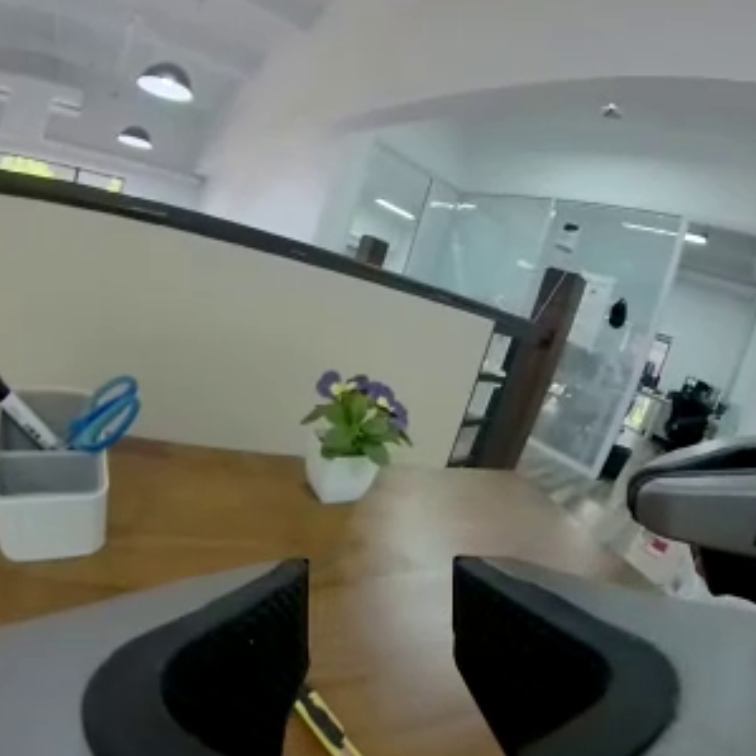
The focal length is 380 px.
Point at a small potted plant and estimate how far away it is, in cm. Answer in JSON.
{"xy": [362, 415], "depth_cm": 38.2}
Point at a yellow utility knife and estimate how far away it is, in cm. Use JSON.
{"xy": [312, 704], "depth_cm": 19.1}
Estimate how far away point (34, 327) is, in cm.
38.5
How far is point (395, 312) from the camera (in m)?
0.80
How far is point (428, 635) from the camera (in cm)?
27.6
